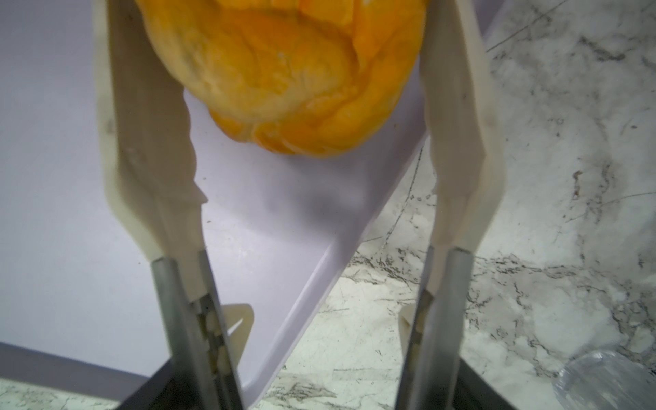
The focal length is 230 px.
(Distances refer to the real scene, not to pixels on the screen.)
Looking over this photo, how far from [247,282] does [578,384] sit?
11.62 inches

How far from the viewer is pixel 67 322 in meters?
0.131

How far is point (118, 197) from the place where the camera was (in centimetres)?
5.8

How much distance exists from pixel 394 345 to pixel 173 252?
17.1cm

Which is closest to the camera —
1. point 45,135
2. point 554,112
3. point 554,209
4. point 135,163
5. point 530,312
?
point 135,163

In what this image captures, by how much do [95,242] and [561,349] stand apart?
13.58 inches

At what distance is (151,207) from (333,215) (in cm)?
8.3

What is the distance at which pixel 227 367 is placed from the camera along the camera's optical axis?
0.221 feet

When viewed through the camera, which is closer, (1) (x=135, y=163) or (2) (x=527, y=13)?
(1) (x=135, y=163)

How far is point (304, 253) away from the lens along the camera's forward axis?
0.434ft

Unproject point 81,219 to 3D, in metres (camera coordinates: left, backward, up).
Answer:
(0.115, -0.111, -0.010)

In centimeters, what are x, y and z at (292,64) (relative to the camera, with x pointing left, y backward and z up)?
(0.6, -5.6, 3.0)

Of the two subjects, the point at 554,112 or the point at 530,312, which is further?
the point at 530,312

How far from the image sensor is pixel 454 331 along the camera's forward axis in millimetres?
65

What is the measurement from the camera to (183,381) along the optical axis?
6.2cm

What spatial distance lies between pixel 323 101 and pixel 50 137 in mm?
122

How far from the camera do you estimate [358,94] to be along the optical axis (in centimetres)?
6.0

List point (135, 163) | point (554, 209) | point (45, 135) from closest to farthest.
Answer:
point (135, 163) < point (45, 135) < point (554, 209)

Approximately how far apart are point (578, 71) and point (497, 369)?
0.216m

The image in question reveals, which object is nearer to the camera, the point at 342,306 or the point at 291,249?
the point at 291,249

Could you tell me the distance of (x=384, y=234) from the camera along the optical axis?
138mm

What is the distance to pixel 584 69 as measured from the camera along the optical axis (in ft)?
0.385

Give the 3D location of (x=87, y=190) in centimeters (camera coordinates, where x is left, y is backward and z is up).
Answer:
(10.7, -10.7, 0.3)
